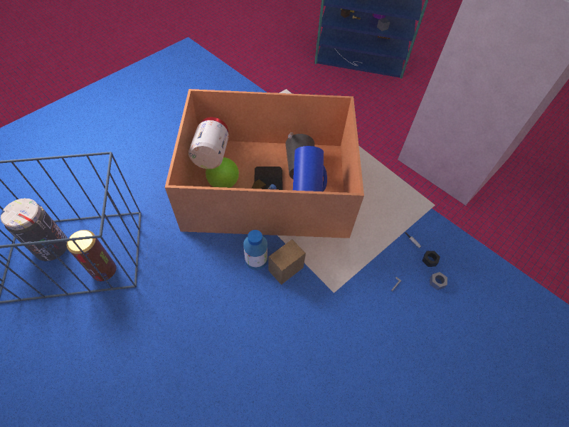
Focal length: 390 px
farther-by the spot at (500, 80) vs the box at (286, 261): 77.8 centimetres.
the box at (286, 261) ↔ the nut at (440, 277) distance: 35.0 centimetres.
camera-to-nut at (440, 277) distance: 87.6 centimetres.
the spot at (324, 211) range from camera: 84.4 centimetres.
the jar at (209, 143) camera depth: 87.3 centimetres.
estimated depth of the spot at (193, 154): 89.3 centimetres.
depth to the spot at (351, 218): 86.2 centimetres.
